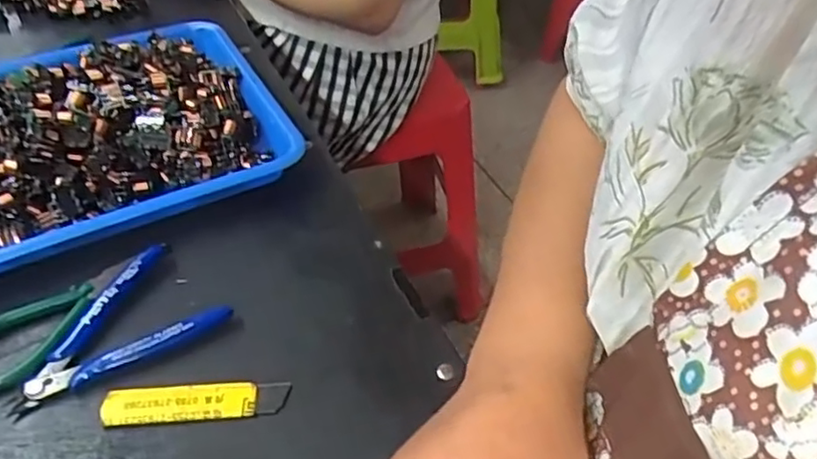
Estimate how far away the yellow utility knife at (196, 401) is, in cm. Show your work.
Opposite edges: (99, 408), (287, 397)
Actual span across the line of sight: about 10.2 cm
Span in the image = sqrt((287 - 99)^2 + (408 - 397)^2) = 188 px
Focal length: about 650 px
Depth = focal length * actual span / span in the image = 650 * 10.2 / 188 = 35.3 cm
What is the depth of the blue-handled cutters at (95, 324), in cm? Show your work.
Opposite edges: (7, 414), (232, 308)
Actual span across the line of sight: about 14.7 cm
Span in the image = sqrt((232 - 7)^2 + (414 - 308)^2) = 249 px
Depth = focal length * actual span / span in the image = 650 * 14.7 / 249 = 38.4 cm
